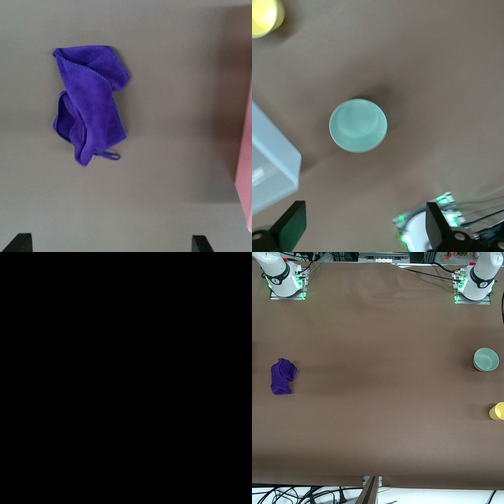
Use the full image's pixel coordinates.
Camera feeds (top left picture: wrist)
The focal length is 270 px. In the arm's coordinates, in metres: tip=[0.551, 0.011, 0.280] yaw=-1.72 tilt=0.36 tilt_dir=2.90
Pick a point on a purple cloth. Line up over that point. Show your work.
Purple cloth: pixel (90, 112)
Where the gripper would land: (129, 97)
Error right in the image ~ -0.050 m
Error up in the image ~ 0.001 m
Image right, in the arm's axes = (cos(yaw), sin(yaw)) = (cos(-1.72), sin(-1.72)) = (-0.149, -0.989)
Image up, in the arm's axes = (-sin(yaw), cos(yaw)) = (0.989, -0.149)
Move = error right * image right + error up * image up = -0.050 * (-0.149, -0.989) + 0.001 * (0.989, -0.149) = (0.008, 0.049) m
Target = tip + move = (0.551, 0.011) + (0.008, 0.049) = (0.559, 0.060) m
Length of the move = sqrt(0.008**2 + 0.049**2) = 0.050 m
Lined up to begin with (within 0.02 m)? 0.050 >= 0.02, so no
